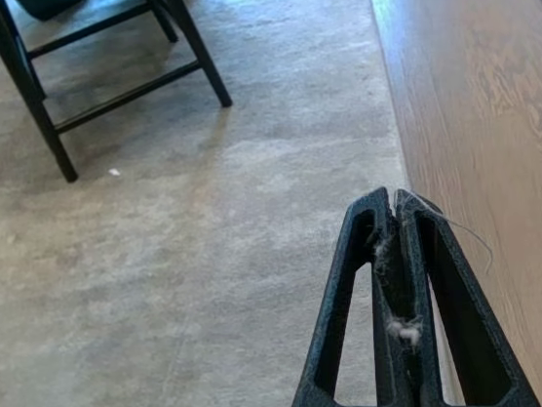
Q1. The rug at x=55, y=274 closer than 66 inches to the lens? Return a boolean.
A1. True

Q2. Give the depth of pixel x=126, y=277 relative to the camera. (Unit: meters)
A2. 1.272 meters

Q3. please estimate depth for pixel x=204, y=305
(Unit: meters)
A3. 1.180 meters

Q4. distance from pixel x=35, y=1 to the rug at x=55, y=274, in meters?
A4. 1.071 meters

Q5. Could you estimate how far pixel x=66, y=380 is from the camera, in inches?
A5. 45.2 inches

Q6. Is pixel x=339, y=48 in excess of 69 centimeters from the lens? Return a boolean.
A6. True

